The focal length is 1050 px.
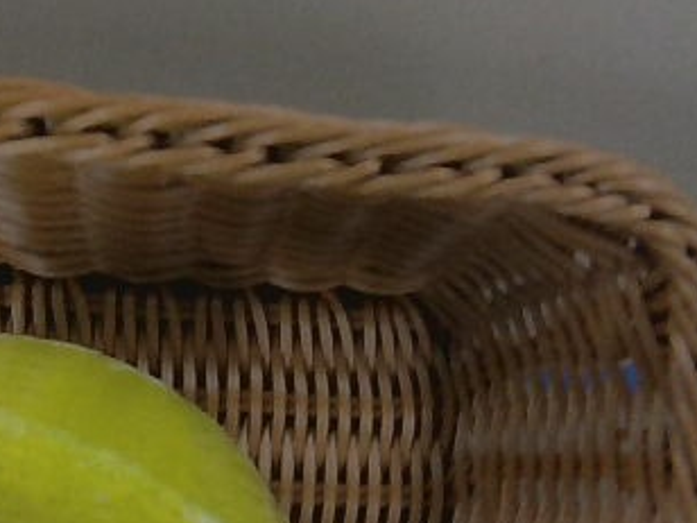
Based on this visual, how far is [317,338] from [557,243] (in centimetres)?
5.9

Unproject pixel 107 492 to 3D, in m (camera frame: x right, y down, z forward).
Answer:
(-0.030, 0.029, 0.132)

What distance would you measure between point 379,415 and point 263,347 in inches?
1.24

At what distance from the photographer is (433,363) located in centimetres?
25.6

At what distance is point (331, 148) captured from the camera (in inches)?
7.90

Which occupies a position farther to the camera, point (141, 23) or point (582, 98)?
point (582, 98)

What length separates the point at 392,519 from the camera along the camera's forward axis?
0.251 metres

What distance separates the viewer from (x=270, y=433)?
9.71 inches

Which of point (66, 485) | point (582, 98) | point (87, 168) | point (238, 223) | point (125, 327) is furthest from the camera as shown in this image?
point (582, 98)

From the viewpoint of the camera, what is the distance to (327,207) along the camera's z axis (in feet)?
0.705

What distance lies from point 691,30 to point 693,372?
0.108 metres

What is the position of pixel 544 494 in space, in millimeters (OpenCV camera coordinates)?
(41, 50, 239)

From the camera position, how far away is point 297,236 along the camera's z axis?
23.0 centimetres

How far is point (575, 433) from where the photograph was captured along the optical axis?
9.24 inches

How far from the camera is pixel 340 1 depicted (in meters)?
0.265

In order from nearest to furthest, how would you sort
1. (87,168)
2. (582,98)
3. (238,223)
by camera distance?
(87,168) < (238,223) < (582,98)

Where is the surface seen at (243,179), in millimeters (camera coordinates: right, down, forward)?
(-20, -15, 199)

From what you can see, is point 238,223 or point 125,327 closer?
point 238,223

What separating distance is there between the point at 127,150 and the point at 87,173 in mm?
10

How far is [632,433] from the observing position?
0.734 ft

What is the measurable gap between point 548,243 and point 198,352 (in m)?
0.082

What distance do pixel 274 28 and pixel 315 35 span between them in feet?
0.034

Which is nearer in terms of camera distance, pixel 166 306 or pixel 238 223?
pixel 238 223
